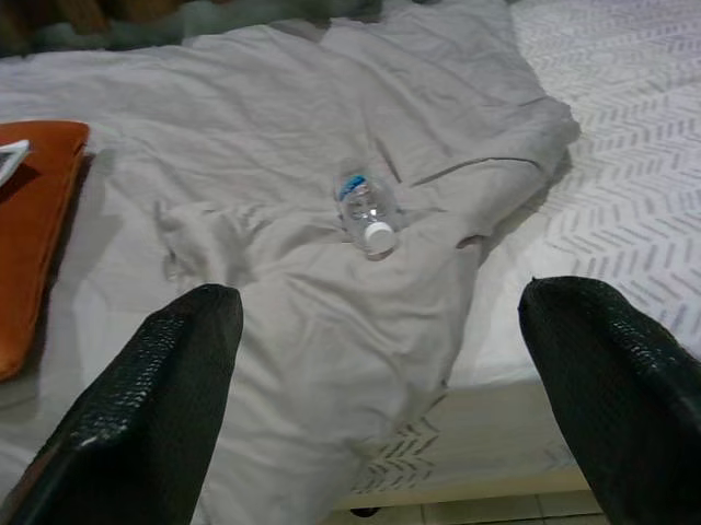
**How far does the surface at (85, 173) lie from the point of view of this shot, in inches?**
roughly 28.5 inches

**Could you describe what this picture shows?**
The picture shows a bed with wrinkled light grey fabric on which a small transparent bottle is lying, with an orange item at the left and two dark gripper fingers in the foreground.

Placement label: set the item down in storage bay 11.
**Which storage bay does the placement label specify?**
Storage bay 11.

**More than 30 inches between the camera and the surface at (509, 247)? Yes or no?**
no

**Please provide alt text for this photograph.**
A clear plastic bottle with a white cap lies on rumpled pale bedding between two black gripper fingers.

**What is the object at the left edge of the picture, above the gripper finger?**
It is an orange, soft-looking item with rounded corners, partly cut off by the edge of the picture.

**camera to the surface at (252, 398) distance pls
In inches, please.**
roughly 15.5 inches

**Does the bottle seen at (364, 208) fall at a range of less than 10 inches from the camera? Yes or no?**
no

